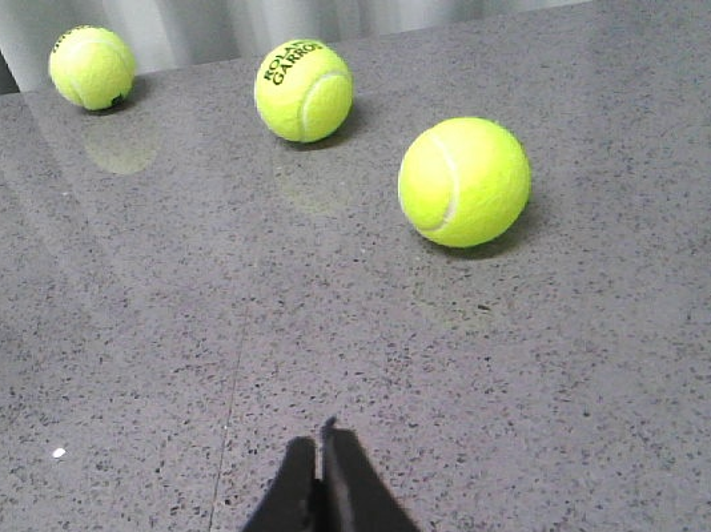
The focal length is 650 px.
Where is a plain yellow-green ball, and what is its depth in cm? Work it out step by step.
Pixel: (465, 173)
Edges: (398, 182), (530, 182)
Span in pixels = 530 - 398 = 132 px
Actual span ≈ 6.6 cm
Distance from the camera = focal length · actual span / span in pixels = 650 · 6.6 / 132 = 32.5 cm
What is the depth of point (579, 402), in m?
0.277
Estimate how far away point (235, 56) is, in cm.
63.1
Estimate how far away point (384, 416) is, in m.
0.288
